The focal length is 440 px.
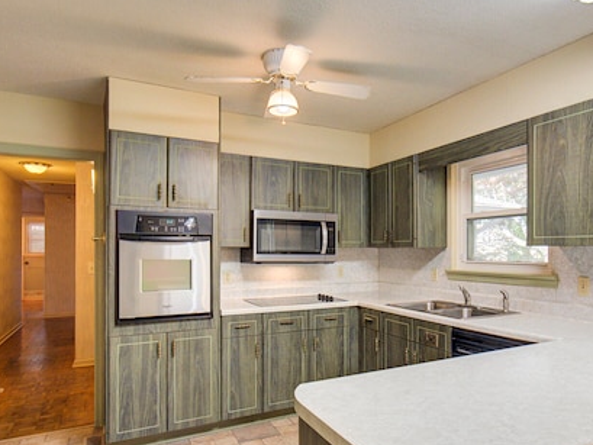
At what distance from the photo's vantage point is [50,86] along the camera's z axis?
10.6ft

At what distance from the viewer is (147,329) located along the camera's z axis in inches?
121

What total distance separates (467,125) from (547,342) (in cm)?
171

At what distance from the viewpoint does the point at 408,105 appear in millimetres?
3426

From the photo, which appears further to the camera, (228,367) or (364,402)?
(228,367)

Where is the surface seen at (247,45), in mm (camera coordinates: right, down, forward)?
(-259, -973, 2500)

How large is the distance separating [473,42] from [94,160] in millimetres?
2832

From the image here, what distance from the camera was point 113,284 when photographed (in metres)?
3.00

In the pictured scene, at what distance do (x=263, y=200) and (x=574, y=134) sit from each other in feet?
7.74

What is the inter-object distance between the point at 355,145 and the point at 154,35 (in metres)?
2.25

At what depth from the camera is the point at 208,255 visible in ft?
10.6

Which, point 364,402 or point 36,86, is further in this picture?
point 36,86

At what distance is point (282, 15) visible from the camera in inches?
85.5

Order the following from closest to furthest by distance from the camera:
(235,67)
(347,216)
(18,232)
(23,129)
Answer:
1. (235,67)
2. (23,129)
3. (347,216)
4. (18,232)

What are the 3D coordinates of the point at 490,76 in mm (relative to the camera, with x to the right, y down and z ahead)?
(1281, -960, 2788)

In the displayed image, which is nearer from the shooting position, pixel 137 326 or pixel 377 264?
pixel 137 326

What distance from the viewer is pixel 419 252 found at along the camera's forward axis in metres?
3.89

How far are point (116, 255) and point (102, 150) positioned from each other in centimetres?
99

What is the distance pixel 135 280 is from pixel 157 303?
21 cm

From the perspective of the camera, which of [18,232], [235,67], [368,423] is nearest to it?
[368,423]

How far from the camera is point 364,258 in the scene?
4.43 m

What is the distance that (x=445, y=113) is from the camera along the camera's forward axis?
3279mm

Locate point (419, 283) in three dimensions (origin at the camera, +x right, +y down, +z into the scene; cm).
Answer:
(112, 55, 385)
